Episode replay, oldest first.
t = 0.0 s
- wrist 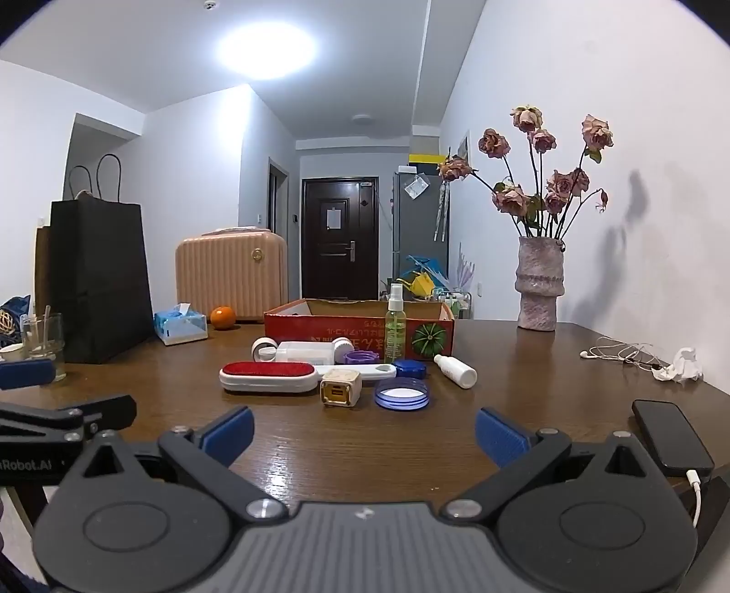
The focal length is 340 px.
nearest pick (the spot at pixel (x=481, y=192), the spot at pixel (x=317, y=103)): The spot at pixel (x=481, y=192).
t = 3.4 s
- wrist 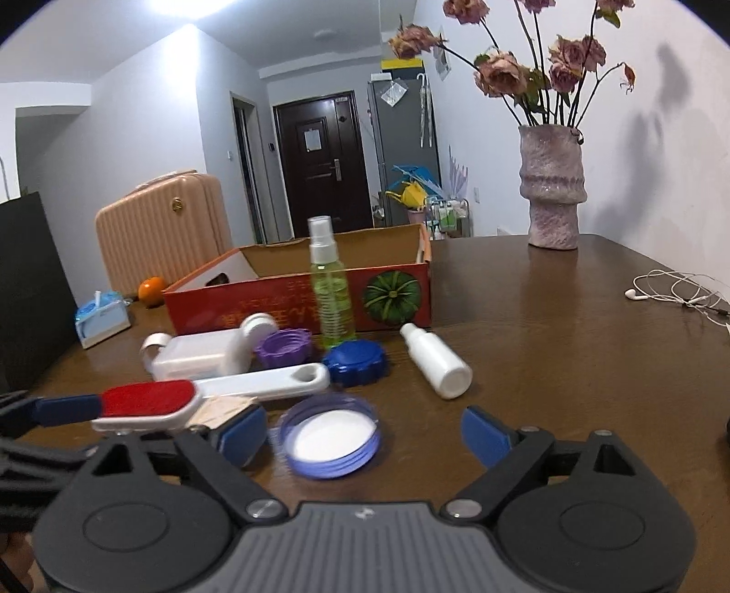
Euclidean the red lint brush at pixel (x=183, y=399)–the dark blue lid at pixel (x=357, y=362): 0.5ft.
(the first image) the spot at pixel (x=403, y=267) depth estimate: 11.1ft.
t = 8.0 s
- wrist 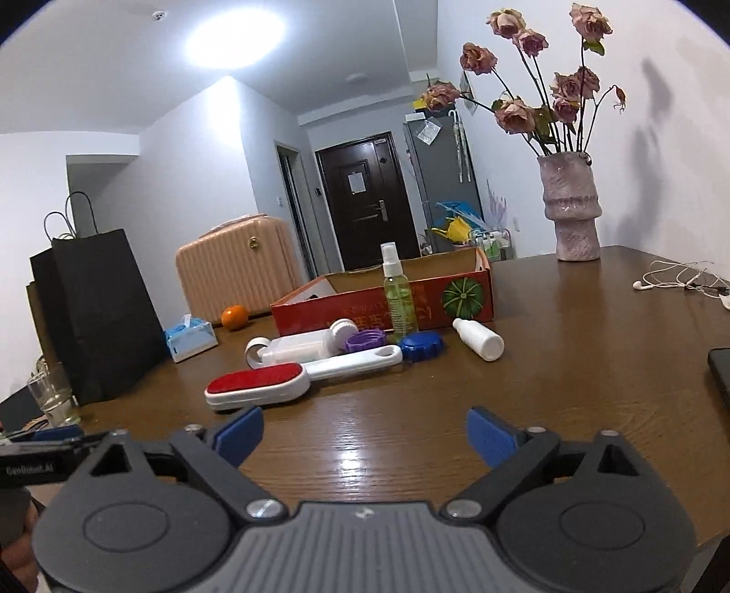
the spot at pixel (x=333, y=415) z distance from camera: 1.0ft.
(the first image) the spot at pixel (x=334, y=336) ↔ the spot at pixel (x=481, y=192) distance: 6.4ft.
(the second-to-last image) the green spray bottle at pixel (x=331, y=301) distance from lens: 1.0ft.
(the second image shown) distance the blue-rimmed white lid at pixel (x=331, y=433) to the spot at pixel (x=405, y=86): 10.7ft.
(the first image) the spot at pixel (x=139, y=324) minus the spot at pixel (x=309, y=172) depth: -13.9ft.
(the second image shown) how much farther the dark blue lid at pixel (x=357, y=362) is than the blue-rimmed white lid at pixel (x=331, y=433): 0.2ft.
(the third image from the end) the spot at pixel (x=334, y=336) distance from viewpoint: 1.9ft.
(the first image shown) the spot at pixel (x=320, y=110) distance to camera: 11.6ft.
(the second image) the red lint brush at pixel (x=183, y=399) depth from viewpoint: 0.8ft.
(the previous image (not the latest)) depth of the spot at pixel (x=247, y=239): 11.1ft.
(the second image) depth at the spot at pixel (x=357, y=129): 13.9ft.
